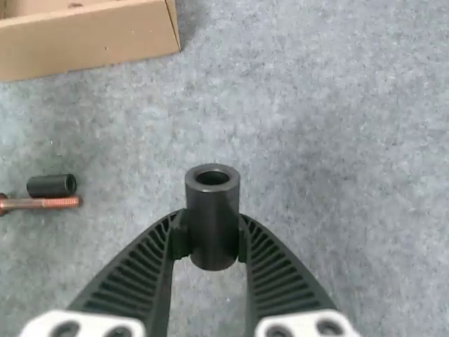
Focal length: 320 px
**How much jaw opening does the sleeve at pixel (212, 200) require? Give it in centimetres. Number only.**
1.8

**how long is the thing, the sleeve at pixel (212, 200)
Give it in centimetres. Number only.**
4.3

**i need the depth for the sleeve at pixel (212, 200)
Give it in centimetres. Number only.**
11.2

